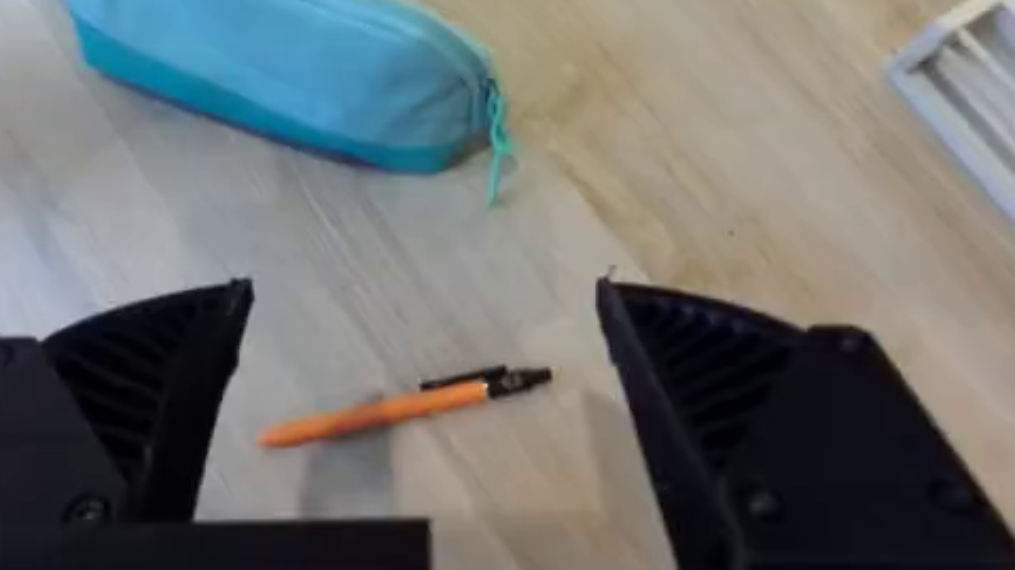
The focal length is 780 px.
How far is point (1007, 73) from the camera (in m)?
0.389
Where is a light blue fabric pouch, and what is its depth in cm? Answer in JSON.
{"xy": [297, 56], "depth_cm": 36.6}
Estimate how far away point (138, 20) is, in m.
0.394
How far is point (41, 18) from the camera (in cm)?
45.1
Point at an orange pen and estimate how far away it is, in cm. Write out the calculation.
Location: (458, 390)
Edges: (259, 439), (549, 369)
Size in the image = sqrt((549 - 259)^2 + (439 - 369)^2) = 298 px
Actual size: about 14.6 cm
Depth = focal length * actual size / size in the image = 780 * 14.6 / 298 = 38.2 cm
